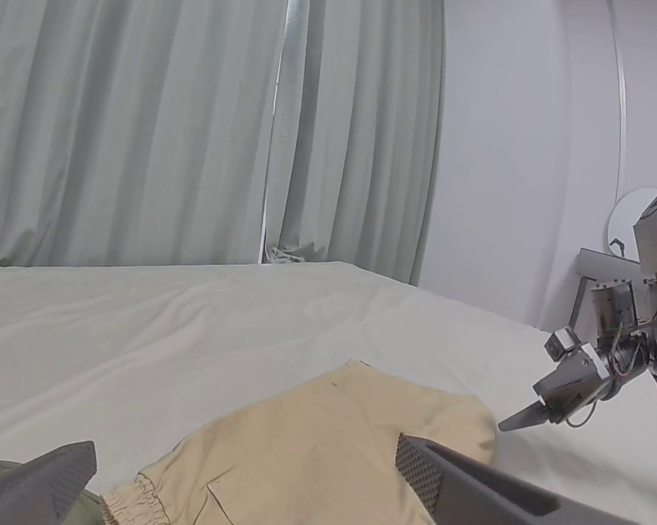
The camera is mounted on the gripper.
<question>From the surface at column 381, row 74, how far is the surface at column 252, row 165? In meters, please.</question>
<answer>1.01 metres</answer>
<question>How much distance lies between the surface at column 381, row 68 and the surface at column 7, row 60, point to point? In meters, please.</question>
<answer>1.75 metres</answer>
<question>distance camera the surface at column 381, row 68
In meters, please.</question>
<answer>1.72 metres</answer>
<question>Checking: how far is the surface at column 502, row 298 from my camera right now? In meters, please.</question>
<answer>2.11 metres</answer>
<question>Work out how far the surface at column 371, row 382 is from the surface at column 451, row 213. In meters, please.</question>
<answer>1.95 metres</answer>
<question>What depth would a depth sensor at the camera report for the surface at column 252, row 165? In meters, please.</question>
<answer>1.26 metres</answer>
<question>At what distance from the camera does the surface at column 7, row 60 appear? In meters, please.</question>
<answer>0.54 metres</answer>
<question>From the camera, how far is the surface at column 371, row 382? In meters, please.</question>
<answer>0.51 metres</answer>
